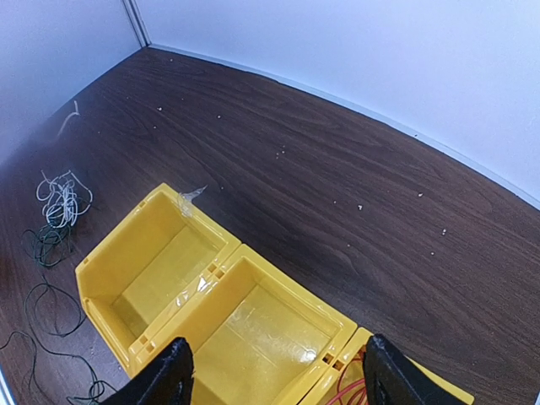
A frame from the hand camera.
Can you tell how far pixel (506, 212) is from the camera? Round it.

About 31 centimetres

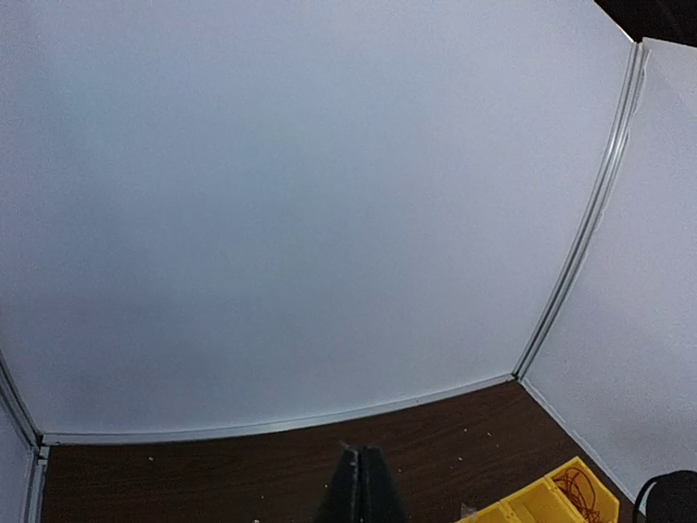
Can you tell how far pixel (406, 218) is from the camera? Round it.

About 57 centimetres

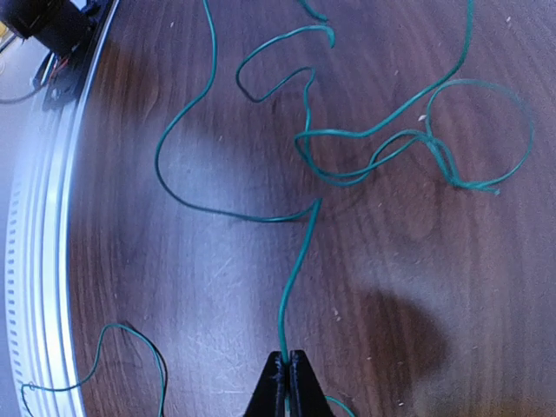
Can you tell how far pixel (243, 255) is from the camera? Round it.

About 17 centimetres

